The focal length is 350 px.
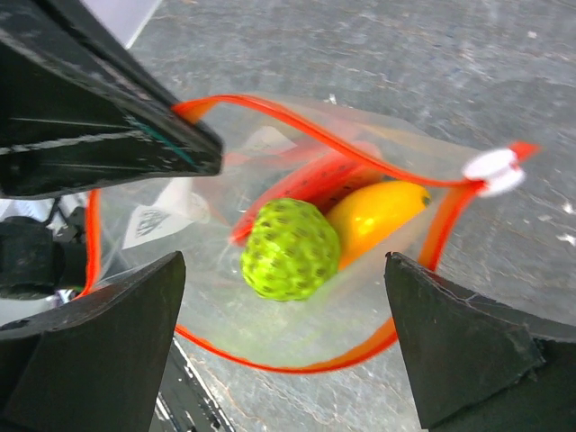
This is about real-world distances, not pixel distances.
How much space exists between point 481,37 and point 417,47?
58mm

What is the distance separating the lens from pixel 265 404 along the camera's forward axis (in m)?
0.357

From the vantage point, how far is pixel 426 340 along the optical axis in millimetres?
104

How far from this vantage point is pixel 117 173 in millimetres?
138

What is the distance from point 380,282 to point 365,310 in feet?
0.100

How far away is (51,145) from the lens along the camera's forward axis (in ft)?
0.395

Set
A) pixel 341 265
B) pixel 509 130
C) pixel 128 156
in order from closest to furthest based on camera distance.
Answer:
pixel 128 156, pixel 341 265, pixel 509 130

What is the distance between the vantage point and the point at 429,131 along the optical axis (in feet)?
1.091

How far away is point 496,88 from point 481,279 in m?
0.171

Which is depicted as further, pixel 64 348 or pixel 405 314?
pixel 405 314

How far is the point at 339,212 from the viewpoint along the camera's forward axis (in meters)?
0.277

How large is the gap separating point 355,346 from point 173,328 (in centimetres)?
23.6

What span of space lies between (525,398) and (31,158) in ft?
0.517

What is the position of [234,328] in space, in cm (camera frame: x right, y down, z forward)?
(-5.9, 12.2, 38.6)

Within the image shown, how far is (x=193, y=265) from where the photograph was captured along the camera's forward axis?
423 mm

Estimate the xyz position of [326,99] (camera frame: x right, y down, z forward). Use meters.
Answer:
(0.042, -0.129, 0.385)

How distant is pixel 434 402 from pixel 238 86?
418 mm

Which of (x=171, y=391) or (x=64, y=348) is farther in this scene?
(x=171, y=391)

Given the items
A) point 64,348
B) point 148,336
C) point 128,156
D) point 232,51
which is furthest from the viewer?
point 232,51

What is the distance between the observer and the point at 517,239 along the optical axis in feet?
0.945

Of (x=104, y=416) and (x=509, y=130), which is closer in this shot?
(x=104, y=416)

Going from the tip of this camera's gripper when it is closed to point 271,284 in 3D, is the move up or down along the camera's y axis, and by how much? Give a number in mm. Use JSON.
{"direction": "down", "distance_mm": 29}

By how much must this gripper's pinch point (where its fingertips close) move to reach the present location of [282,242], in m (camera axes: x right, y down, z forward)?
(-0.002, 0.000, 0.081)

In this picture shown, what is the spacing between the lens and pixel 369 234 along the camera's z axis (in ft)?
0.858

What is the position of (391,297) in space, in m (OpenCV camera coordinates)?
(0.041, 0.032, 0.139)

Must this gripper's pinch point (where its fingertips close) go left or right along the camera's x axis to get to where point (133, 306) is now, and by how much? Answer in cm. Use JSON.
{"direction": "left", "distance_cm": 4.2}

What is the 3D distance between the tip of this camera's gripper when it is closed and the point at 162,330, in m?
0.055
